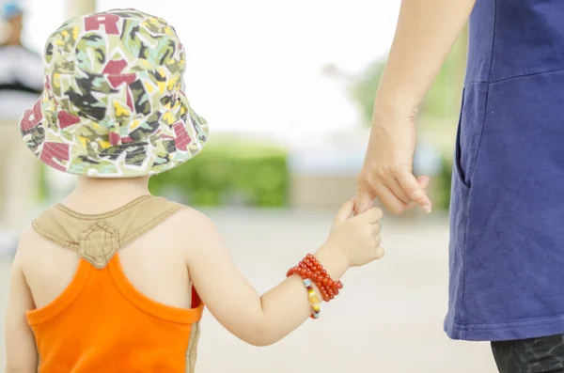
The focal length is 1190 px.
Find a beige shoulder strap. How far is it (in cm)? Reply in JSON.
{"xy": [102, 227], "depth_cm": 144.4}
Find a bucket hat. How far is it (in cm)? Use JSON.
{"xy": [114, 98], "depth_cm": 142.5}
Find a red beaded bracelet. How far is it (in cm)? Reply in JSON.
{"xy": [317, 276], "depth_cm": 150.7}
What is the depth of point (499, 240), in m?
1.373
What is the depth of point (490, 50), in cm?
139.5
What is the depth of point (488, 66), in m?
1.395
